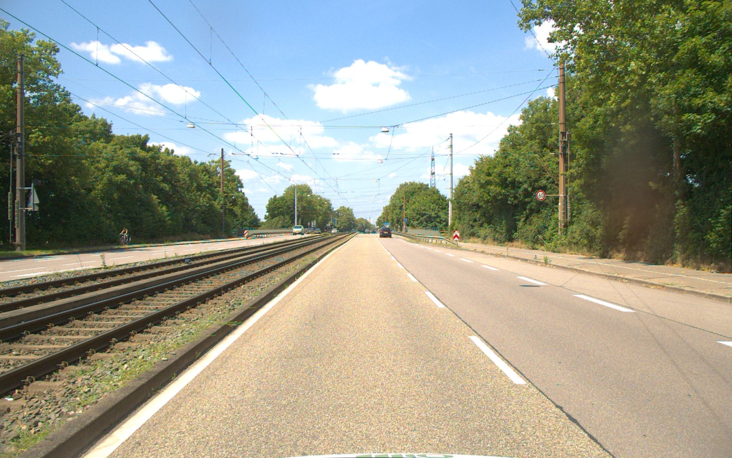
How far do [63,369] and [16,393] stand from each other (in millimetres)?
900

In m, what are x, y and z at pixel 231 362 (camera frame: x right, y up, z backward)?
(-1.60, -1.48, -6.98)

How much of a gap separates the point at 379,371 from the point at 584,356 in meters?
2.66

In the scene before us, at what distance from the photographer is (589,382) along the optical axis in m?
6.26

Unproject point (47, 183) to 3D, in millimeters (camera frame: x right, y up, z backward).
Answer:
(-24894, 3095, -47141)

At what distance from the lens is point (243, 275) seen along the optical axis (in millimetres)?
19751

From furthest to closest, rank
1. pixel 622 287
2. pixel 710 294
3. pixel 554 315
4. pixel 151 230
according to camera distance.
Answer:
1. pixel 151 230
2. pixel 622 287
3. pixel 710 294
4. pixel 554 315

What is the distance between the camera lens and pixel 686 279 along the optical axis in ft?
58.6

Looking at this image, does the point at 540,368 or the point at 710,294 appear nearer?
the point at 540,368

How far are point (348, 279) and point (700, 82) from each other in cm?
1520

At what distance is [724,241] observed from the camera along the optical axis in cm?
2071

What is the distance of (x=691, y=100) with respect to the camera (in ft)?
64.8

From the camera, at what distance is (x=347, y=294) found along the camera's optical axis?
1432 centimetres

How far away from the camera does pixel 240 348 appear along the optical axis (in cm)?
779

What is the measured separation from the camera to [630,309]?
12282 millimetres

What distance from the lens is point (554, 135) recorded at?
4057 cm

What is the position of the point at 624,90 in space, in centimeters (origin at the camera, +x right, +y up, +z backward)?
(952, 484, -2321)

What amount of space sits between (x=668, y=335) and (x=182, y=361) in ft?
23.5

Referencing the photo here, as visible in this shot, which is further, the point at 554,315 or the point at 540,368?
the point at 554,315

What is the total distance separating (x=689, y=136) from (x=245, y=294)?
1630 cm

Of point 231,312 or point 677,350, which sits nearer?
point 677,350

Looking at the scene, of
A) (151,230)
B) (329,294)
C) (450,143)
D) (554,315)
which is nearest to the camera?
(554,315)

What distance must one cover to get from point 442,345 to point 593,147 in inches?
987
